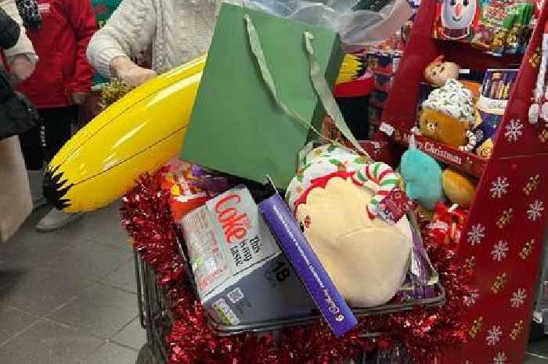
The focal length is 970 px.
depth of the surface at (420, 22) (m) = 3.67
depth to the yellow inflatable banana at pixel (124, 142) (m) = 2.31
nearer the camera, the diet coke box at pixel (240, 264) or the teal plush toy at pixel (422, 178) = diet coke box
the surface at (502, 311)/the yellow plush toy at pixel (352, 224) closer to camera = yellow plush toy at pixel (352, 224)
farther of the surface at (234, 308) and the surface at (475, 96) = surface at (475, 96)
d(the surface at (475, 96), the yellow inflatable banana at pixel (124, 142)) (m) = 1.62
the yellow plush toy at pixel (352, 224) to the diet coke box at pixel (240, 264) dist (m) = 0.25
